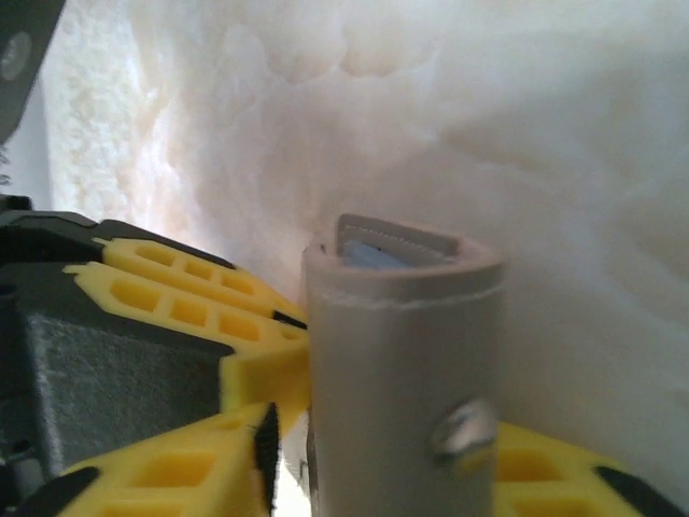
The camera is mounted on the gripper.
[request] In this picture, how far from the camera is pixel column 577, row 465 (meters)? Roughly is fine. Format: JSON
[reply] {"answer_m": 0.06}
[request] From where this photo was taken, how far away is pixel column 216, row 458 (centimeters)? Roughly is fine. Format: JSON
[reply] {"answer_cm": 7}
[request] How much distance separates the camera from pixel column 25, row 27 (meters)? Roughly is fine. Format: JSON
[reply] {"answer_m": 0.08}
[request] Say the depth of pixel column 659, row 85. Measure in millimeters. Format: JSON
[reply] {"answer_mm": 60}
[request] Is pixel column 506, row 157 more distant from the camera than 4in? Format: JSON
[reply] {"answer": false}
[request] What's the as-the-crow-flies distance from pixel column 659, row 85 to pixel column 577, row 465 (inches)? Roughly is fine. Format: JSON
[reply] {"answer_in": 2}
